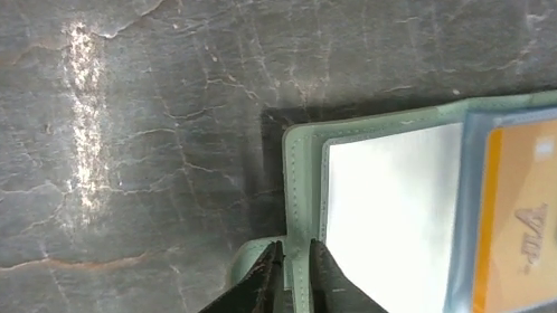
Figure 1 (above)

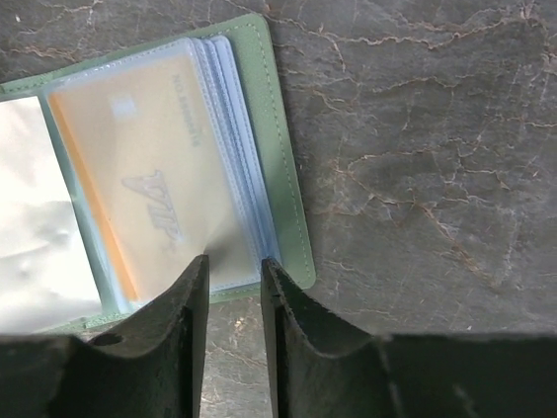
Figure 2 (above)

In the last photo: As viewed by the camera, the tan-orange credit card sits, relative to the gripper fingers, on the left.
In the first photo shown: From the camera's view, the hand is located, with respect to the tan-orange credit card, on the left.
